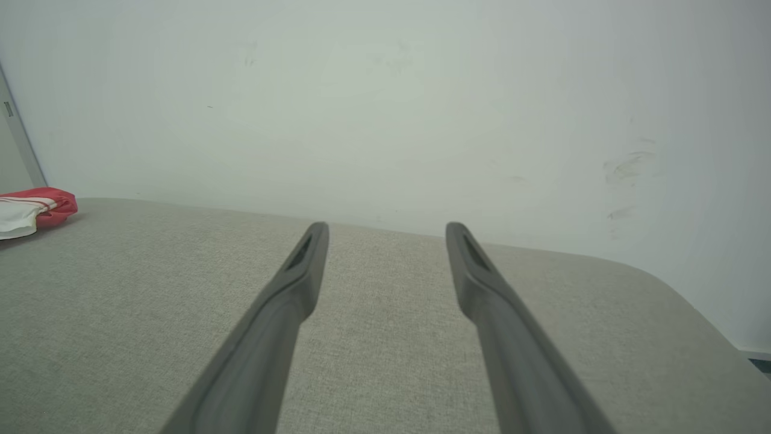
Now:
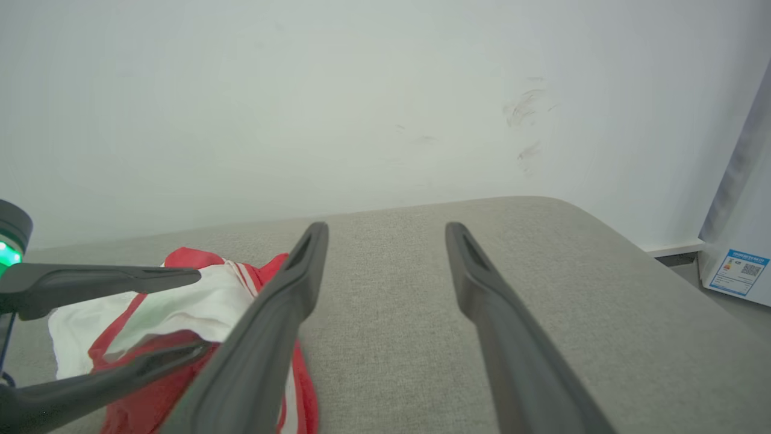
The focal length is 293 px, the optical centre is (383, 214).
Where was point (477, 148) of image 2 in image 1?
[566, 198]
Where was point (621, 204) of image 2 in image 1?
[709, 290]
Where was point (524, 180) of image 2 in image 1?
[608, 241]
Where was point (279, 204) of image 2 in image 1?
[354, 210]
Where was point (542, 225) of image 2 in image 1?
[637, 300]
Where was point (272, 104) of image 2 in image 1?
[373, 116]
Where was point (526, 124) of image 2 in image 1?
[625, 185]
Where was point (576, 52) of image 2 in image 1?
[697, 122]
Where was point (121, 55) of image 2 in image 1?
[251, 47]
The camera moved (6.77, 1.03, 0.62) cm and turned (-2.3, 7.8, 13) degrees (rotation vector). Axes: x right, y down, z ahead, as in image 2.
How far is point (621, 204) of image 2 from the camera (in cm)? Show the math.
Match in image 1: (709, 290)
Lens distortion: too large to triangulate
Depth by eye ~ 68.7 cm
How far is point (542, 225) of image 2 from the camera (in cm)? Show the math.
Match in image 1: (637, 300)
Lens distortion: too large to triangulate
Depth by eye ~ 39.3 cm
